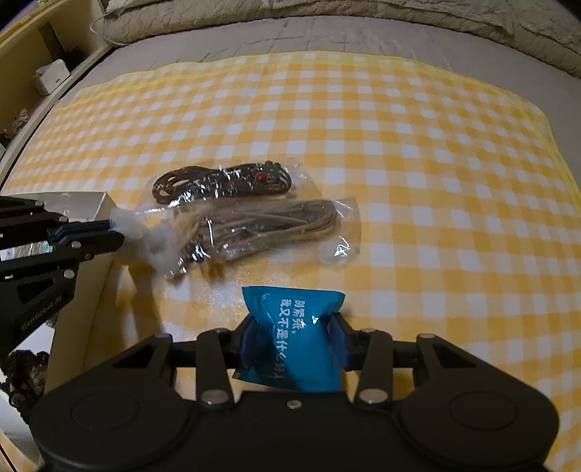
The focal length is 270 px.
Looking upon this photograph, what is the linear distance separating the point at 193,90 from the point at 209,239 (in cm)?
29.6

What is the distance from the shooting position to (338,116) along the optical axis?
0.918ft

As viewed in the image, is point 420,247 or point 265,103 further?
point 265,103

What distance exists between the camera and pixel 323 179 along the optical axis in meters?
0.24

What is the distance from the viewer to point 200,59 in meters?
0.40

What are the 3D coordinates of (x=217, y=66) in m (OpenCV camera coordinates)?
(-0.138, -0.320, 0.371)

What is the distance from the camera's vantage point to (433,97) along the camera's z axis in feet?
0.95

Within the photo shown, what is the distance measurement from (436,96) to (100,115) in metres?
0.55

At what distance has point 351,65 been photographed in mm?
332

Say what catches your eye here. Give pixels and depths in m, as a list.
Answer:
- yellow checked cloth (399,145): 0.253 m
- white box (80,203): 0.219 m

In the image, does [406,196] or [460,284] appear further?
[406,196]

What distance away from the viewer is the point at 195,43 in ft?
1.48

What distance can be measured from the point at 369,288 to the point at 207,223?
0.13m

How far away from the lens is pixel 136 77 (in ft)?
1.27

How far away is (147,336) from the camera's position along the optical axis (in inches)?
7.45

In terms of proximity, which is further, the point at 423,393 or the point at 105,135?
the point at 105,135

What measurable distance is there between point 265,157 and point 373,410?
25.3 centimetres

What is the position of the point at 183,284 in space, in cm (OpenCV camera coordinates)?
(-9.4, 2.7, 20.7)
